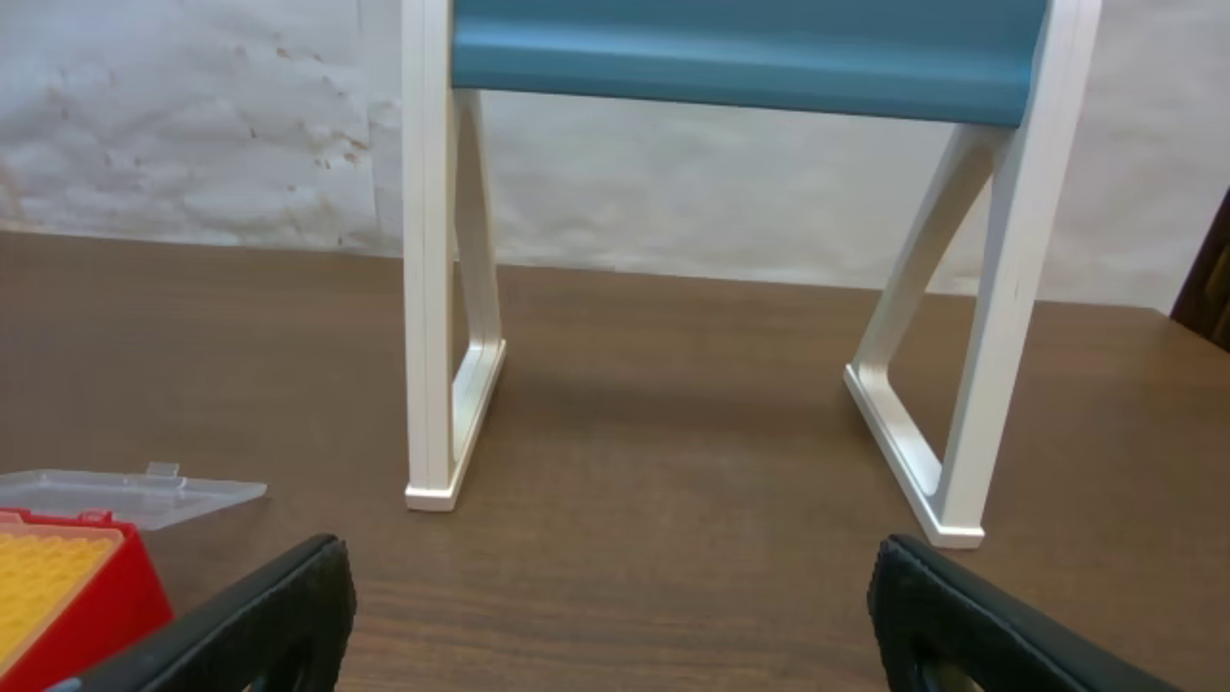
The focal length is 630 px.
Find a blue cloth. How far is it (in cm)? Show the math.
Location: (894, 58)
Endpoints: (454, 63), (1031, 63)
Size in pixels = 1031 - 454 = 577 px
Actual size ≈ 25.3 cm
Distance = focal length × actual size / size in pixels = 630 × 25.3 / 577 = 27.6 cm
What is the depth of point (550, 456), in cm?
38.2
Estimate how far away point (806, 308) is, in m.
0.582
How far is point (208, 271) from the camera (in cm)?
57.2
